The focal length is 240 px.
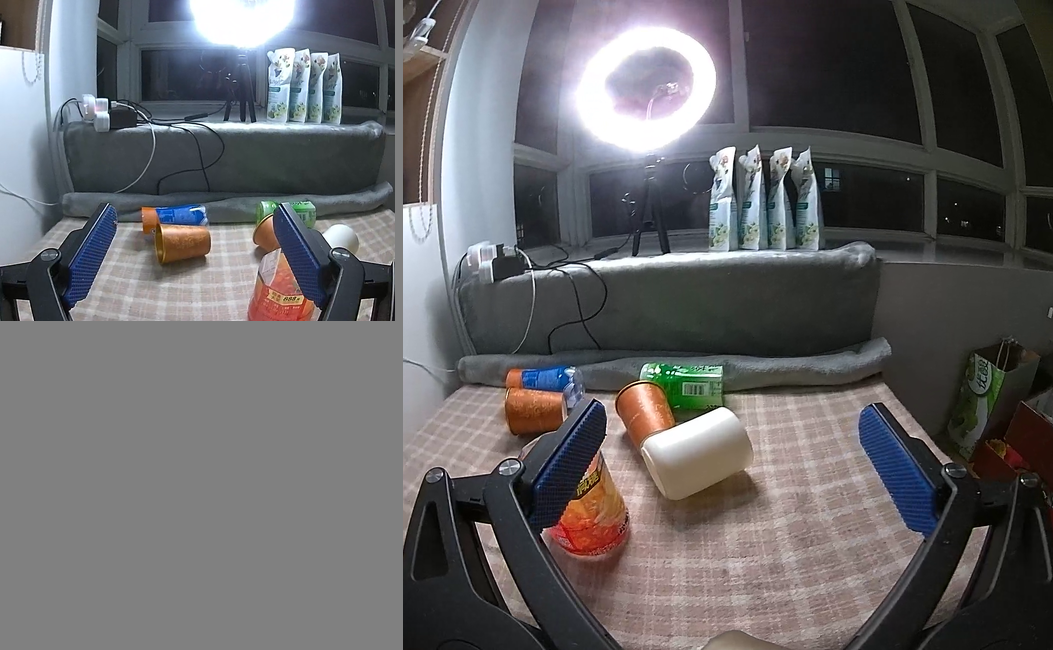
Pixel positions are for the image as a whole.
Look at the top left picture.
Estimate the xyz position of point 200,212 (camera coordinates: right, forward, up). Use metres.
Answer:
(0.006, 0.448, -0.099)

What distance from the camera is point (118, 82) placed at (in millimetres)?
1163

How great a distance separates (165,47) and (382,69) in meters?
1.417

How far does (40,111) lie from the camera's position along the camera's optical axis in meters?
0.483

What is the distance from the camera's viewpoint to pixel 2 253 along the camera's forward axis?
1.082 ft

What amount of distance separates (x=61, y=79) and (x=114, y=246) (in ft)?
1.486

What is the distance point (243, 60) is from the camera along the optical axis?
0.577m

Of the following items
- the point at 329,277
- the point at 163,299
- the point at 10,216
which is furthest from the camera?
the point at 10,216

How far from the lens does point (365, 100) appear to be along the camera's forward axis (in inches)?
49.64

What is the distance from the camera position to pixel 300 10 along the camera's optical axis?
1112 mm

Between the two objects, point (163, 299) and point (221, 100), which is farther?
point (221, 100)

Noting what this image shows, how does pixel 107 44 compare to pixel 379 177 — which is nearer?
pixel 379 177

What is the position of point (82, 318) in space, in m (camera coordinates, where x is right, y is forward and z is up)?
(-0.154, 0.248, -0.219)

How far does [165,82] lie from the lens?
1.280 meters

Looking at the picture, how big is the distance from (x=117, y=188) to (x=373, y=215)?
638 millimetres

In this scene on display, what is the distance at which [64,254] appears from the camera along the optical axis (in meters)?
0.076

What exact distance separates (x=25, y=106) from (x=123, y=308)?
1.476 ft
